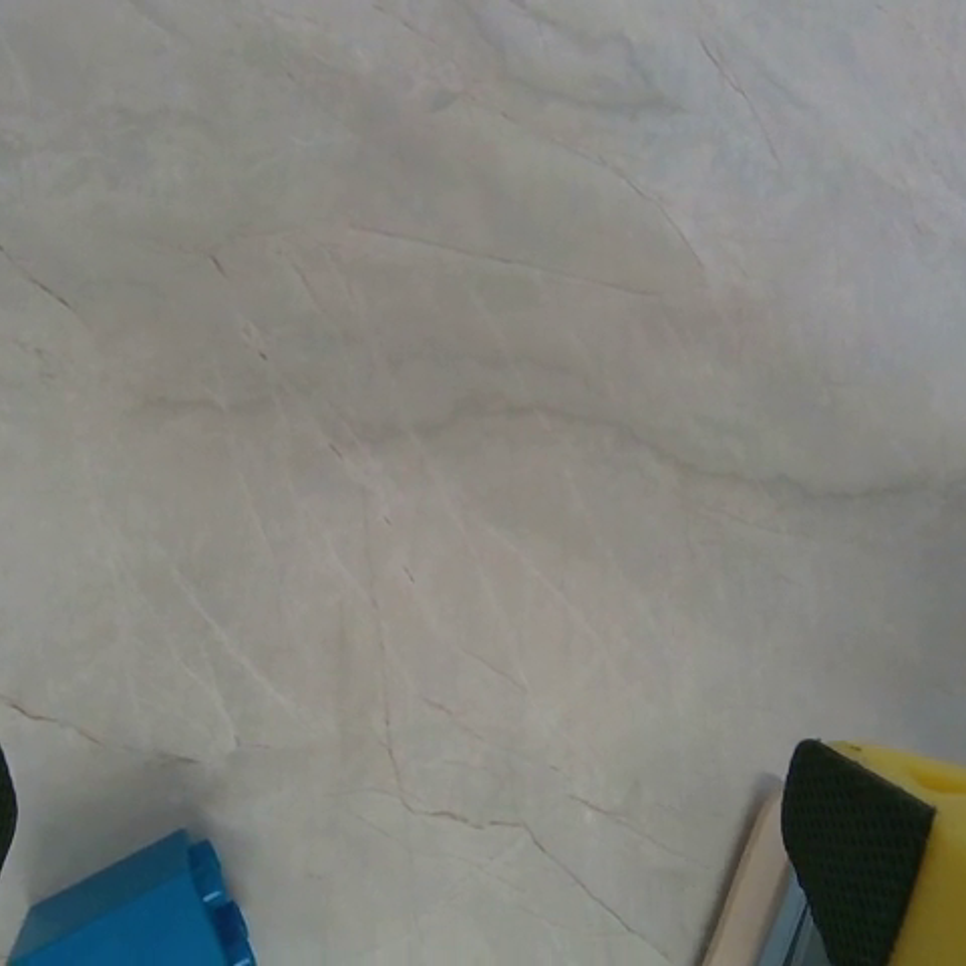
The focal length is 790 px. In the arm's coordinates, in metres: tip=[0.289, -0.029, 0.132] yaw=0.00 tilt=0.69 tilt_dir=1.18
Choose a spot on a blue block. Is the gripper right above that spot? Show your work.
Blue block: pixel (131, 916)
Where the gripper would land: (256, 700)
Offset right in the image ≈ -0.029 m
Offset up in the image ≈ -0.040 m
Image right, in the arm's axes = (cos(yaw), sin(yaw)) = (cos(0.00), sin(0.00)) = (1.000, 0.000)
Image up, in the arm's axes = (-sin(yaw), cos(yaw)) = (0.000, 1.000)
Move = offset right × image right + offset up × image up = -0.029 × (1.000, 0.000) + (-0.040) × (0.000, 1.000) = (-0.029, -0.040) m
Target = tip + move = (0.289, -0.029) + (-0.029, -0.040) = (0.260, -0.069) m
Length of the move = √((-0.029)² + (-0.040)²) = 0.049 m
Lined up (within 0.02 m)? 0.049 ≥ 0.02, so no
